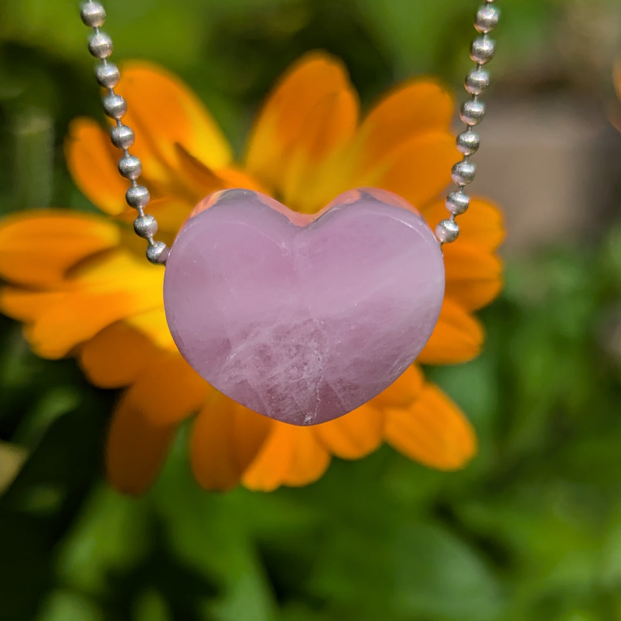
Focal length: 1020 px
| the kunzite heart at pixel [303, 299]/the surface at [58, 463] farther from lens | surface at [58, 463] |
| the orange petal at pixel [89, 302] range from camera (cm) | 10 |
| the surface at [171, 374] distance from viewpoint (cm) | 10 |
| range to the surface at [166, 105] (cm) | 10 |
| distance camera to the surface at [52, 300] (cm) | 10 |
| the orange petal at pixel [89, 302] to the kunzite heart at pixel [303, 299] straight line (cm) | 2 |
